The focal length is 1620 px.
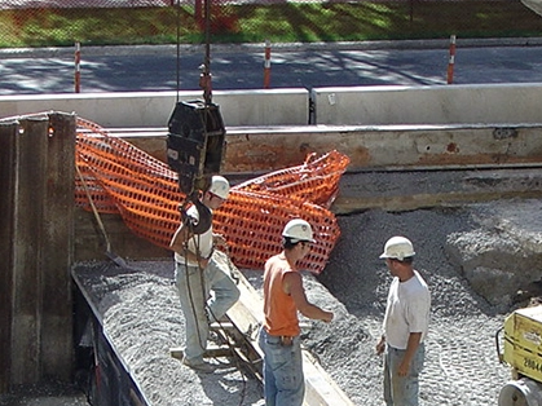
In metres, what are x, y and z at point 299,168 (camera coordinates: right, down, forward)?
(0.27, -0.33, 15.55)

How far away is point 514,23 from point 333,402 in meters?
14.7

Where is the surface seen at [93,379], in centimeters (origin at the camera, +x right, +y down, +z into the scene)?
(-152, 152, 1391)

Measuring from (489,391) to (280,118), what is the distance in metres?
5.45

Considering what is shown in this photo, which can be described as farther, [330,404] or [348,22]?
[348,22]

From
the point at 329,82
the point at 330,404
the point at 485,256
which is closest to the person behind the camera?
the point at 330,404

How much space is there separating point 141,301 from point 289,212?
194cm

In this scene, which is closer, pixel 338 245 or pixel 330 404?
pixel 330 404

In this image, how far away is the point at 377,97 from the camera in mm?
17280

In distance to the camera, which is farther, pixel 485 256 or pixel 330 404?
pixel 485 256

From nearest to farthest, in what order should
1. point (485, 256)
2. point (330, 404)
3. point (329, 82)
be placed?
point (330, 404) → point (485, 256) → point (329, 82)

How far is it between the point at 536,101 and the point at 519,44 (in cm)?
683

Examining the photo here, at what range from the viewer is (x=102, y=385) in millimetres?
13519

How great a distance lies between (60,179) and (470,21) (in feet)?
38.9

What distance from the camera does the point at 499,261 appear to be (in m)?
14.8

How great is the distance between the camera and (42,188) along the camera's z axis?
14145 millimetres

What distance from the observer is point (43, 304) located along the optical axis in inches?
563

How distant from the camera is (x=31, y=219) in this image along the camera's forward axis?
14.2 metres

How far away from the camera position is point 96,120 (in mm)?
16599

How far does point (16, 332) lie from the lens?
46.6ft

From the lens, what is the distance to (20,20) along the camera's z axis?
23505 mm

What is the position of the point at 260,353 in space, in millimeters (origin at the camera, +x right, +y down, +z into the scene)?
(-77, 1124, 12043)

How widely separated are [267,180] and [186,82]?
557cm
